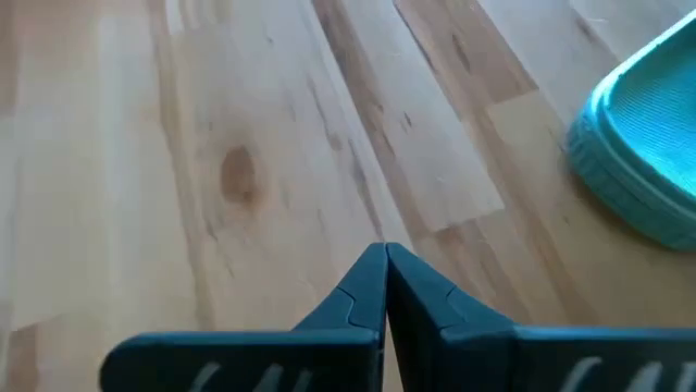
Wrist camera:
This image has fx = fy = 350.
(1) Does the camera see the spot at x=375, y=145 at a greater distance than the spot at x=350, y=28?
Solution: Nope
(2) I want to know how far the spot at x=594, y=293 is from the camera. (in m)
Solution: Approx. 0.136 m
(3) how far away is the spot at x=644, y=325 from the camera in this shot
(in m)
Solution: Approx. 0.131 m
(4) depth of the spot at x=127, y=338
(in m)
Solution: Approx. 0.146 m
